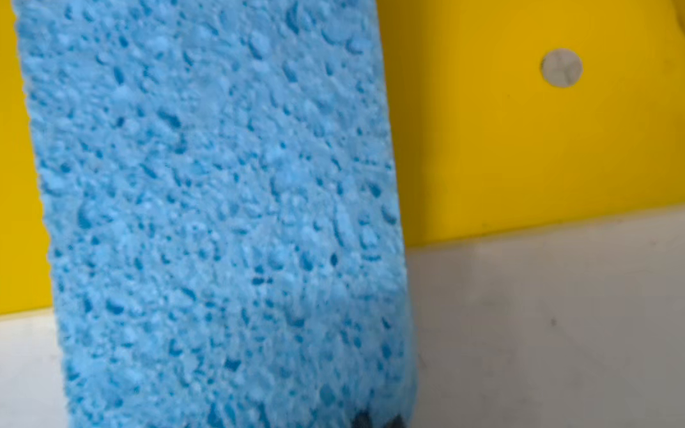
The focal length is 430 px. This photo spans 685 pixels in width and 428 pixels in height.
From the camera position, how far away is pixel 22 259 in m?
0.12

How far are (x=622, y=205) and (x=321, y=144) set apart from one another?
70 millimetres

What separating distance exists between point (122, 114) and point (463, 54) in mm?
81

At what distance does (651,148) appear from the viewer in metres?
0.09

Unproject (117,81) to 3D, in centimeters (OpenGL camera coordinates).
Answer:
(-4.9, 2.8, -9.8)

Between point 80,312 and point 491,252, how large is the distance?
94mm

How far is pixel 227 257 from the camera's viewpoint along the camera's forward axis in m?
0.09

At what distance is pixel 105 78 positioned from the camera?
0.10 meters

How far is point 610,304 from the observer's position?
0.335 ft

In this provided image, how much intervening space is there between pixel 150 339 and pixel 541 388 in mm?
89

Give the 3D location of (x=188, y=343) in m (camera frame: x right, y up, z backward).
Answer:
(-0.031, -0.025, -0.093)

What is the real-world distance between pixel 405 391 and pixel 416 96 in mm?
64

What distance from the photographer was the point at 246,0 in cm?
9.6

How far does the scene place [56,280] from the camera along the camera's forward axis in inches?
3.83

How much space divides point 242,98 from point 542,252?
0.266 ft

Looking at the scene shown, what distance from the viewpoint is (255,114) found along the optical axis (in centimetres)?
9.4

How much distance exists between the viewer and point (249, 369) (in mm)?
92

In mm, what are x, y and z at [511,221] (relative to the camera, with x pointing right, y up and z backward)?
(40, -2, -98)
